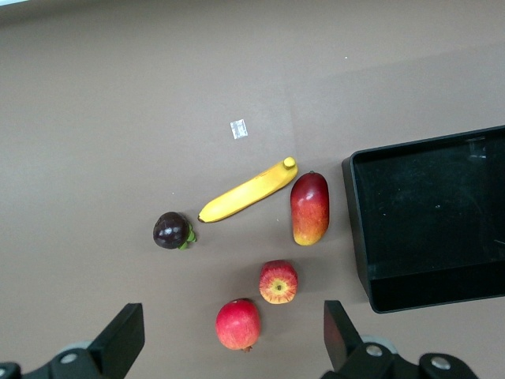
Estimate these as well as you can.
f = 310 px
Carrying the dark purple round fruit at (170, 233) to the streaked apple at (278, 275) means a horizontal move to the right in the frame.
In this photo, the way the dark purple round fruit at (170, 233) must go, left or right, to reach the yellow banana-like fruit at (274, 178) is right.
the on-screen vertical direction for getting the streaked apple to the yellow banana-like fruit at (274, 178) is up
